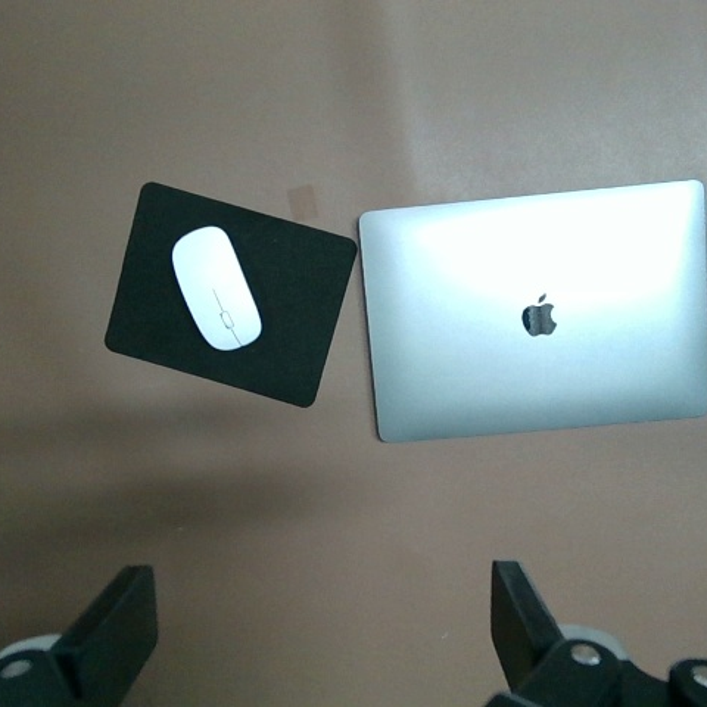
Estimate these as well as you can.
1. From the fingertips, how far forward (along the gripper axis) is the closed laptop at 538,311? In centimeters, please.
35.6 centimeters.
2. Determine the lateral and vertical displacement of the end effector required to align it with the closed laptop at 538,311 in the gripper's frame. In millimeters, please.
167 millimeters right, then 75 millimeters up.
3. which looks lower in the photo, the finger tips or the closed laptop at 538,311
The finger tips.
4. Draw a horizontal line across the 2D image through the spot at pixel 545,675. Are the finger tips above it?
Yes.
